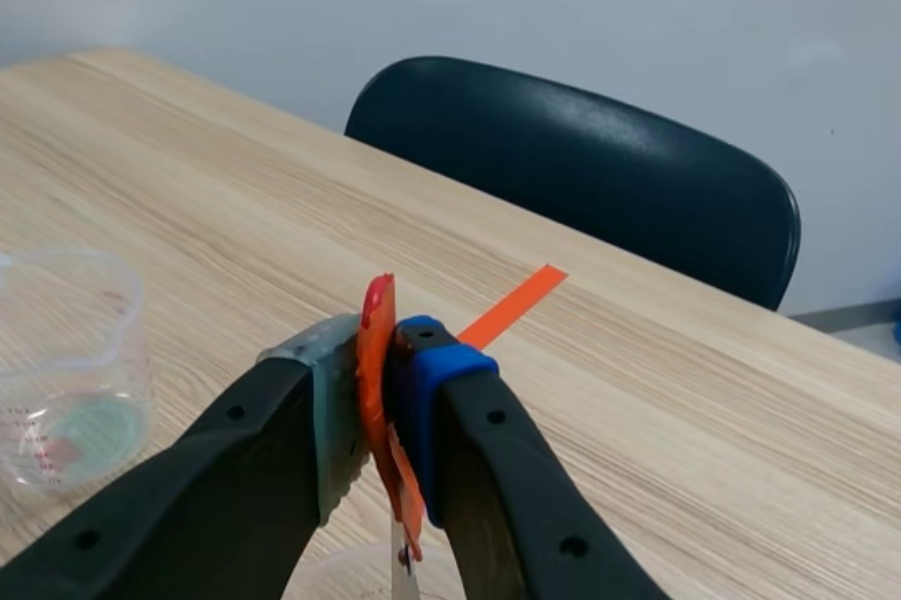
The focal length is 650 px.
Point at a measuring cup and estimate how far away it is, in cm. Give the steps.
Location: (29, 345)
Endpoints: (28, 252), (28, 484)
Apparent span = 484 - 252 = 232 px
Real span ≈ 11.1 cm
Distance from the camera = focal length × real span / apparent span = 650 × 11.1 / 232 = 31.1 cm
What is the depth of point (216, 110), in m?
0.678
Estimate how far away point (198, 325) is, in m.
0.415
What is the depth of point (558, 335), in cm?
43.5
